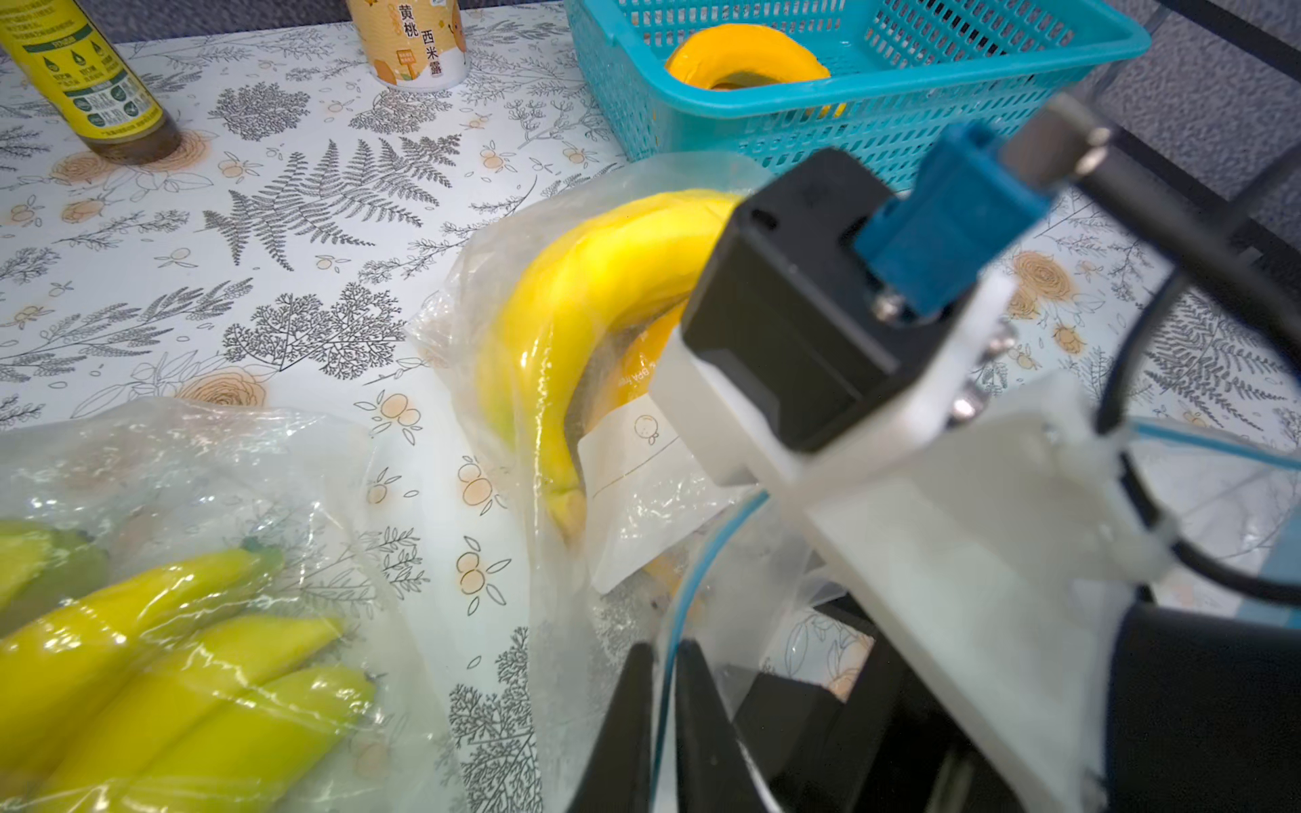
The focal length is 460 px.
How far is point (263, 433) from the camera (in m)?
0.21
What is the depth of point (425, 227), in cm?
28.1
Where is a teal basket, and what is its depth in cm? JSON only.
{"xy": [991, 38], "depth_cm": 35.9}
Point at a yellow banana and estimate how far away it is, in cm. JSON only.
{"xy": [246, 650], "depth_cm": 14.7}
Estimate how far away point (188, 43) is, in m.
0.34
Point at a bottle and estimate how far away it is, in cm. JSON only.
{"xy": [115, 91], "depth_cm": 25.2}
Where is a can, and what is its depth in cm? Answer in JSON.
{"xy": [413, 38], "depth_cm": 31.6}
